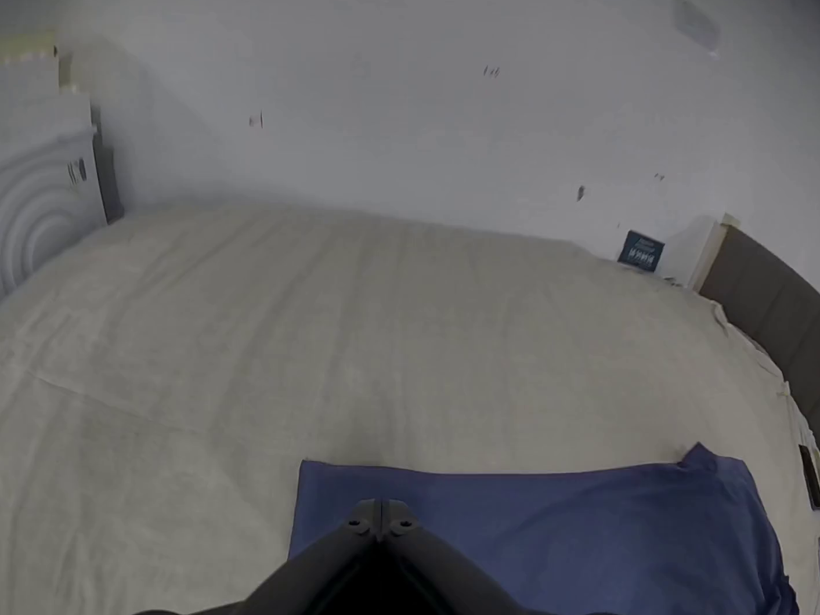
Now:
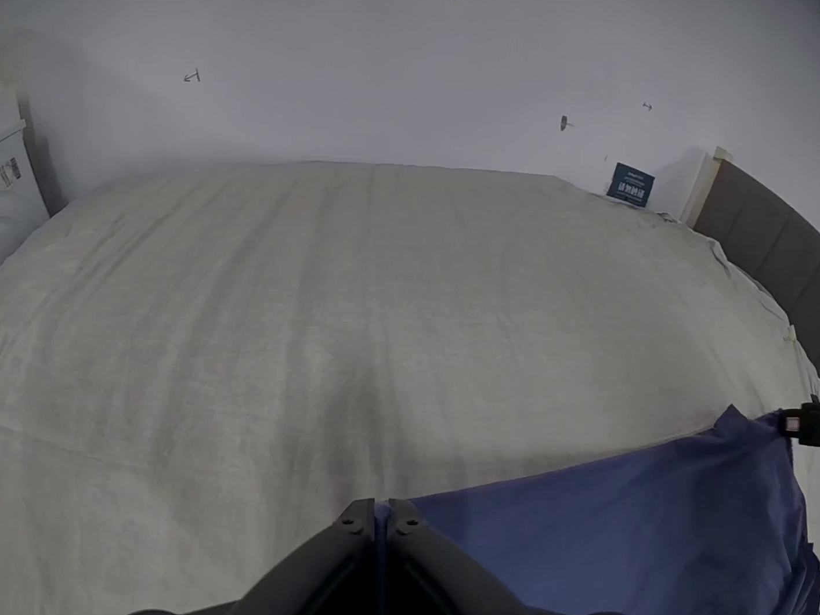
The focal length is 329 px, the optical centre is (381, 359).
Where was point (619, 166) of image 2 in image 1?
[631, 233]
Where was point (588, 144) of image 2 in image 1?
[602, 213]
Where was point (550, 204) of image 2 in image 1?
[560, 267]
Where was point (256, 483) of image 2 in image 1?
[295, 453]
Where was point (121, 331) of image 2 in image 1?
[187, 330]
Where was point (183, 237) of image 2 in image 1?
[242, 263]
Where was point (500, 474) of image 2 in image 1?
[485, 470]
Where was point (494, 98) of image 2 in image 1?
[519, 168]
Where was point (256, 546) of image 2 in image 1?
[289, 499]
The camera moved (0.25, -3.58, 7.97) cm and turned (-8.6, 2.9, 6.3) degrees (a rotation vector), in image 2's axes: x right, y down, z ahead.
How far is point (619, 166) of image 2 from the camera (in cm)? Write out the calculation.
In image 1: (631, 233)
Lens distortion: too large to triangulate
Depth ~ 71.0 cm
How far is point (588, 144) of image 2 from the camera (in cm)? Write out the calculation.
In image 1: (602, 213)
Lens distortion: too large to triangulate
Depth ~ 68.2 cm
